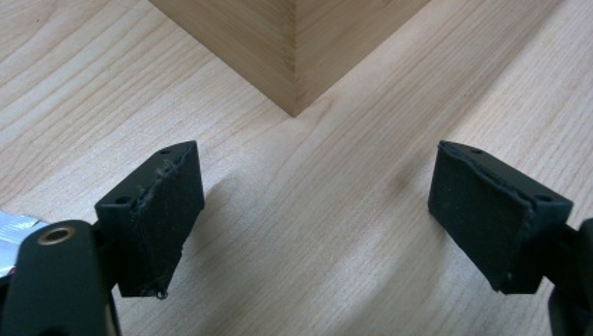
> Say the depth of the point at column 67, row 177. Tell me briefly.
Looks like 103 millimetres.
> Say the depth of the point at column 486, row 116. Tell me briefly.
Looks like 116 millimetres.
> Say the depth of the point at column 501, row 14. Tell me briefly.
Looks like 141 millimetres.
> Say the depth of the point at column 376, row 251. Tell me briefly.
Looks like 94 millimetres.
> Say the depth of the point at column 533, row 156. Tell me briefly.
Looks like 109 millimetres.
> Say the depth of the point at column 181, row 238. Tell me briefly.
Looks like 80 millimetres.
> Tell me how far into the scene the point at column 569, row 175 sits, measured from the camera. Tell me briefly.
Roughly 106 millimetres from the viewpoint.
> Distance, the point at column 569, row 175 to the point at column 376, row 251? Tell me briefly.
Roughly 76 millimetres in a straight line.
